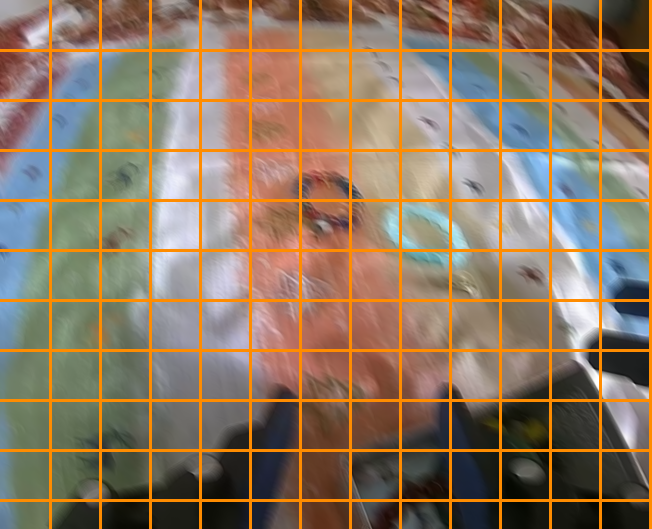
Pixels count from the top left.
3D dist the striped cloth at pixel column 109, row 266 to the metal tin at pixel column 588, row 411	33.1 cm.
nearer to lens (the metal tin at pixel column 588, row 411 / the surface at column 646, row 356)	The surface at column 646, row 356.
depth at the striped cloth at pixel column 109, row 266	26.0 cm.
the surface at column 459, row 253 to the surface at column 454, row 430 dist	23.3 cm.
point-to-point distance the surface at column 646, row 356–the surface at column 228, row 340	22.2 cm.
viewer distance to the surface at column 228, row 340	23.3 cm.
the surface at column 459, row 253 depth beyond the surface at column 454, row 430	21.4 cm.
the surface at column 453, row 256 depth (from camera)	29.9 cm.
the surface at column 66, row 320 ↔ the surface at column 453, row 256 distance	30.2 cm.
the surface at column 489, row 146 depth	40.7 cm.
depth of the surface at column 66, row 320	22.8 cm.
